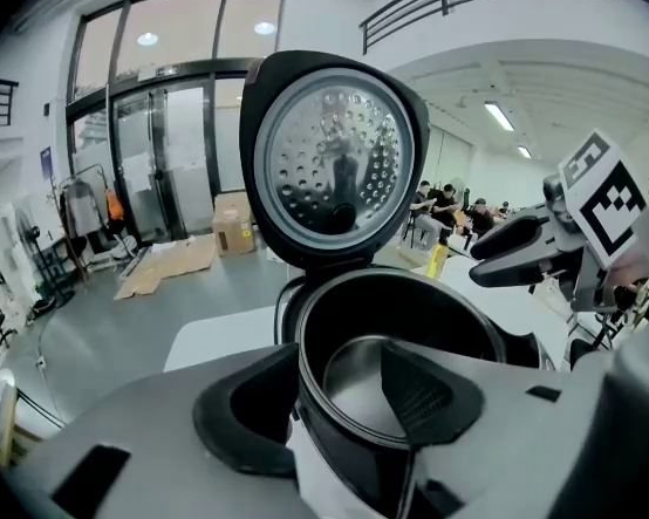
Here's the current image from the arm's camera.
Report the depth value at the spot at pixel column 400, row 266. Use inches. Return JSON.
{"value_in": 84.7}
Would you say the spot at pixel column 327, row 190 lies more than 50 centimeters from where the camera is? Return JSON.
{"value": false}
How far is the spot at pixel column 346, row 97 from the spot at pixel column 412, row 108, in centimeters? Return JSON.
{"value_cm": 9.7}
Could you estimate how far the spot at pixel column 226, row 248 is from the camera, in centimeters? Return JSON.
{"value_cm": 212.5}
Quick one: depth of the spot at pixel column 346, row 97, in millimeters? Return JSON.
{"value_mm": 156}
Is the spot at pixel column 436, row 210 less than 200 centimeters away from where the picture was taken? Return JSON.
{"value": false}
